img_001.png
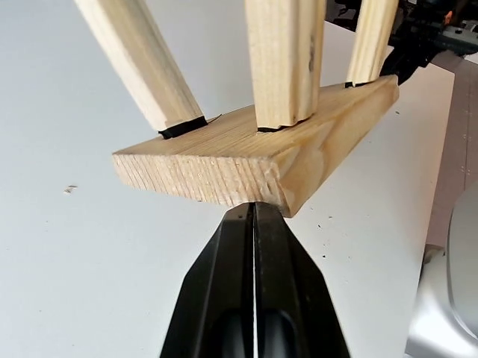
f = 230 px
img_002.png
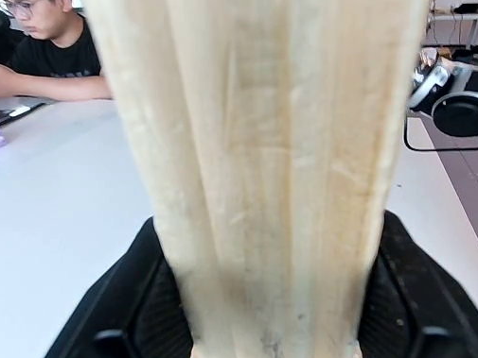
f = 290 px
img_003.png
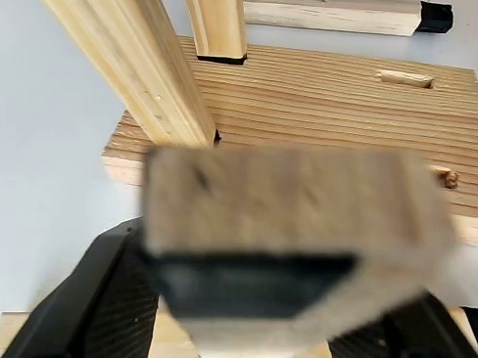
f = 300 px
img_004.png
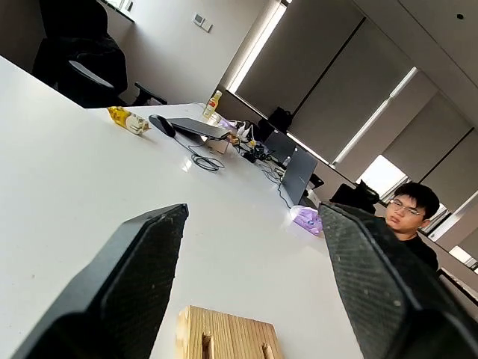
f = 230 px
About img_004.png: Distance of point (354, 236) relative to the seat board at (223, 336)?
25.1 centimetres
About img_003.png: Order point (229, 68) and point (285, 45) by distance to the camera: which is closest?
Point (229, 68)
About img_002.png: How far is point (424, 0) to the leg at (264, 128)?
3.1 centimetres
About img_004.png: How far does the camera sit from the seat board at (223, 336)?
26.2 centimetres
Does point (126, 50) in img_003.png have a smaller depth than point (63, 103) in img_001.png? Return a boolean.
True
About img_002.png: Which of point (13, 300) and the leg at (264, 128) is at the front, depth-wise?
The leg at (264, 128)
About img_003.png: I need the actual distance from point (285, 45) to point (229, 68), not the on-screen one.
8.8 centimetres
